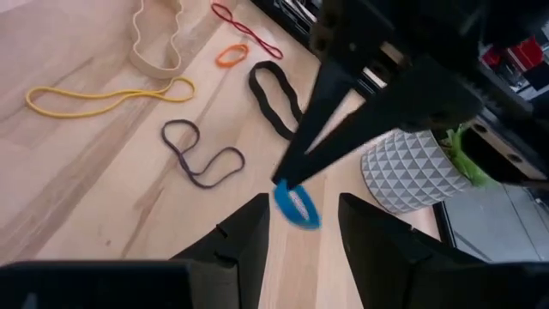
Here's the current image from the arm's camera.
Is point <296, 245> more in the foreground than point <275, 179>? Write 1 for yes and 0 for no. 0
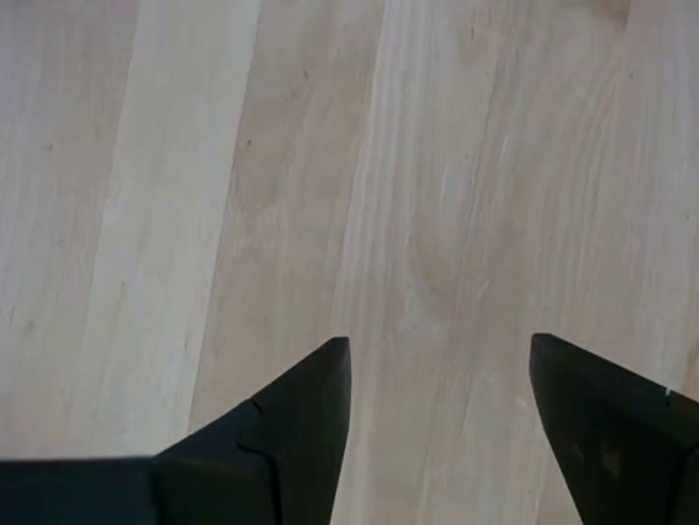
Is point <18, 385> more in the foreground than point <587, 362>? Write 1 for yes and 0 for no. 0
